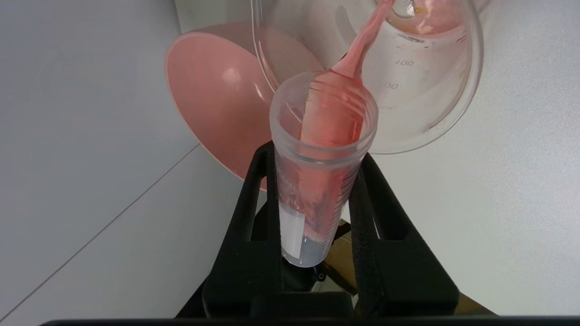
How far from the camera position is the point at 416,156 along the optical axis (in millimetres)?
253

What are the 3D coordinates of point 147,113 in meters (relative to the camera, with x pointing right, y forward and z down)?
(-0.158, 0.330, -0.054)

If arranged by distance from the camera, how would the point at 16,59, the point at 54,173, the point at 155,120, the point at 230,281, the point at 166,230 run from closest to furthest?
the point at 230,281 < the point at 16,59 < the point at 54,173 < the point at 155,120 < the point at 166,230

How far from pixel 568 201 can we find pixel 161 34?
0.371 m

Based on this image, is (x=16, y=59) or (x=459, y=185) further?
(x=459, y=185)

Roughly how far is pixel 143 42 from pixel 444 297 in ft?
1.035

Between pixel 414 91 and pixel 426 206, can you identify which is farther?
pixel 426 206

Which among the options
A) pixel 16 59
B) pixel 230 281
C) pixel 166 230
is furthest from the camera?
pixel 166 230

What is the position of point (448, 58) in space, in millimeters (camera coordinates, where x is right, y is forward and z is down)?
(100, 181, -64)

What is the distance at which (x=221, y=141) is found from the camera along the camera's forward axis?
0.294 meters

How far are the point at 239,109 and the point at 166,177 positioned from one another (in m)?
0.189

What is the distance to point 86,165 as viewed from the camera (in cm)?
29.3

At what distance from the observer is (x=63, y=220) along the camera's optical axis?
0.301m

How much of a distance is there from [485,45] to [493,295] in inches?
11.27

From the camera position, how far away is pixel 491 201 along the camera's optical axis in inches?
9.40

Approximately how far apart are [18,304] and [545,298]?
1.727 ft

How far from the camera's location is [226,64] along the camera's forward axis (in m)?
0.258

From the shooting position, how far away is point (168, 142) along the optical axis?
38.6 centimetres

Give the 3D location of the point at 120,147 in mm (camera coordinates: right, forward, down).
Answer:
(-184, 321, -14)

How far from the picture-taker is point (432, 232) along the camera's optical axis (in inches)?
12.08

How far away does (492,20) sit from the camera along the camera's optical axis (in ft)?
0.520

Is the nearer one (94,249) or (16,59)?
(16,59)

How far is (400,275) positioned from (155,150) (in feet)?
1.185
